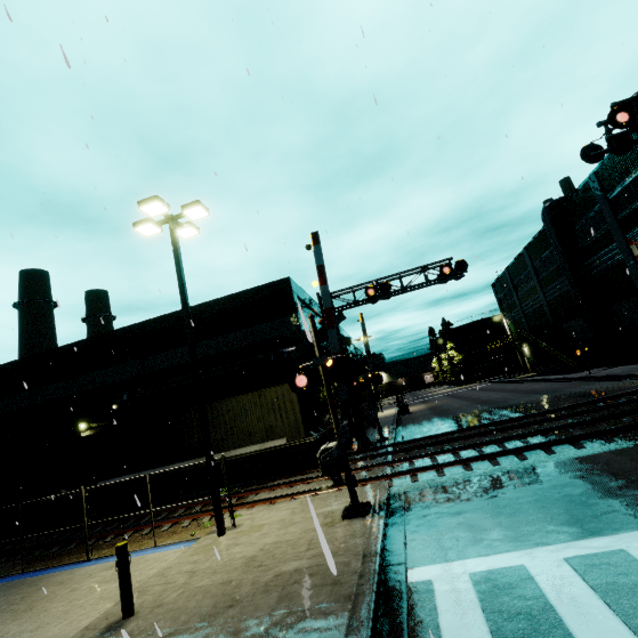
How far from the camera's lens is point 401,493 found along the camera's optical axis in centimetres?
1047

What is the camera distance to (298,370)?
9780 millimetres

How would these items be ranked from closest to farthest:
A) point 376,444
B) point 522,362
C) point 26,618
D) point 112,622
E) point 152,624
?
1. point 152,624
2. point 112,622
3. point 26,618
4. point 376,444
5. point 522,362

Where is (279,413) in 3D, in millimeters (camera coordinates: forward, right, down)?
(17106, -1862, 4482)

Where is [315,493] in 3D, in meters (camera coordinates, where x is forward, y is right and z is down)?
(11.88, -0.11, 5.73)

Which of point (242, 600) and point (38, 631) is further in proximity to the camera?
point (38, 631)

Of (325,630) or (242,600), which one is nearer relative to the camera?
(325,630)

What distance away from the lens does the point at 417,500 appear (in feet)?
32.0

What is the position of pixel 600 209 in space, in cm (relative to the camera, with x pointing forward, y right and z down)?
(2858, 2228, -858)

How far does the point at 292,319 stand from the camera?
74.1 feet

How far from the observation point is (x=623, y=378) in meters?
23.8

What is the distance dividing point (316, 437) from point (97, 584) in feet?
31.0

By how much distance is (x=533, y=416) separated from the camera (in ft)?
55.5

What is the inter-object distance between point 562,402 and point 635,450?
41.1 ft

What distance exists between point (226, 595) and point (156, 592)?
1895 millimetres

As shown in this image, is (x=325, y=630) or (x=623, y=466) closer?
(x=325, y=630)

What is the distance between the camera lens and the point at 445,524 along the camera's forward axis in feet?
25.3

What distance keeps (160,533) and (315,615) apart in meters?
9.60

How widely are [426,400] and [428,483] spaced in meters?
48.3

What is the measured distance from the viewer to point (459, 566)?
233 inches

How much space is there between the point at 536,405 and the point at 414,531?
17.7 meters

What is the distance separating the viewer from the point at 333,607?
5.14 metres

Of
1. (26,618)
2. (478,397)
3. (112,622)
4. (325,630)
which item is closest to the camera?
(325,630)
